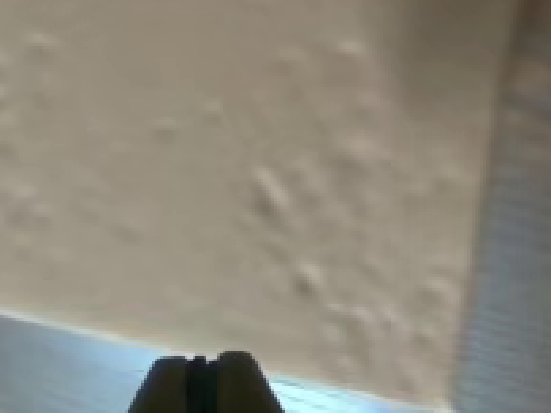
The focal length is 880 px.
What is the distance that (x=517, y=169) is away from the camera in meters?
0.261

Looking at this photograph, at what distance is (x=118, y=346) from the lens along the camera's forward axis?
0.315 metres

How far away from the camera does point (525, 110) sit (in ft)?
0.831

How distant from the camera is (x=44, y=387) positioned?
0.330m

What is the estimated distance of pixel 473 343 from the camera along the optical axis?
287 millimetres

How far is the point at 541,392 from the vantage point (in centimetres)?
28.9

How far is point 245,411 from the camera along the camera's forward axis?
0.264ft

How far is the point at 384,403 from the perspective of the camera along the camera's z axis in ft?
0.991
